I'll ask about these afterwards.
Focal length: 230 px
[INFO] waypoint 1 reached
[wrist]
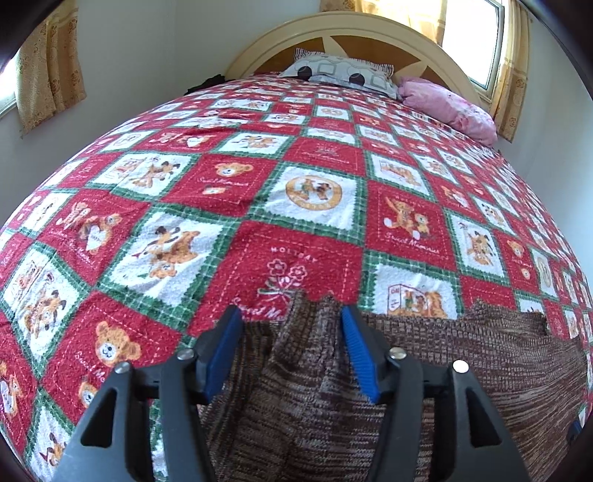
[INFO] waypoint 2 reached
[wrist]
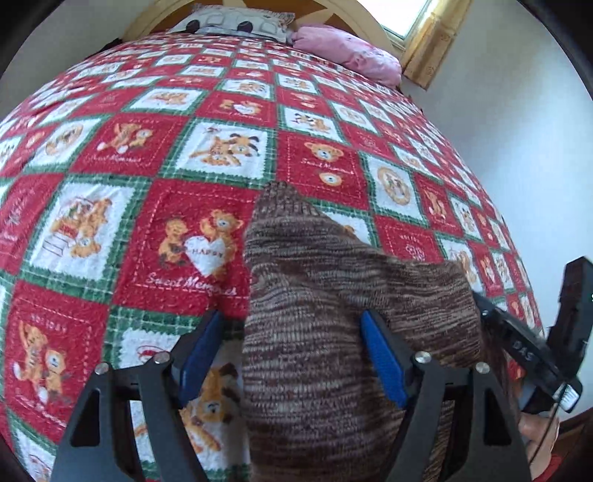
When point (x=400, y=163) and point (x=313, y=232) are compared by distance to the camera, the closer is point (x=313, y=232).
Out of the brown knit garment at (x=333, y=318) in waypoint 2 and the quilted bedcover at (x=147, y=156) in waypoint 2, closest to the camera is the brown knit garment.
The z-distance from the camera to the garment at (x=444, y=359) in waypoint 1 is 9.3 cm.
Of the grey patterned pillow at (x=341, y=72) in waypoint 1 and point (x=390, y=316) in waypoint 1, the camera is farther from the grey patterned pillow at (x=341, y=72) in waypoint 1.
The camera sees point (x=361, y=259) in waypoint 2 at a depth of 10.8 cm.
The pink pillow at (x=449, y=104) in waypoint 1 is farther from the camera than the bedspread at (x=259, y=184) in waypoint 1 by 50.5 cm.
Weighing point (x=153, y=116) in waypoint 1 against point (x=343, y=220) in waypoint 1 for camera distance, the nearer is point (x=343, y=220) in waypoint 1.
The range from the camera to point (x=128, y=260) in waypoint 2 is 10.5 cm.
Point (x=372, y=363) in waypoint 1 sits 6.7 cm from the camera.
